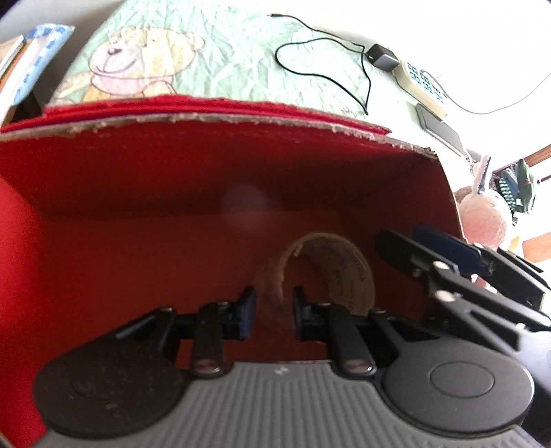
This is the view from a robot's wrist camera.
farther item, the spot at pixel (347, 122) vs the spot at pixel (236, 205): The spot at pixel (236, 205)
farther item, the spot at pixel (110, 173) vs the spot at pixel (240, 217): The spot at pixel (240, 217)
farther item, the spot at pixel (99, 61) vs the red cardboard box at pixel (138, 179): The spot at pixel (99, 61)
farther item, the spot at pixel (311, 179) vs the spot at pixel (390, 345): The spot at pixel (311, 179)
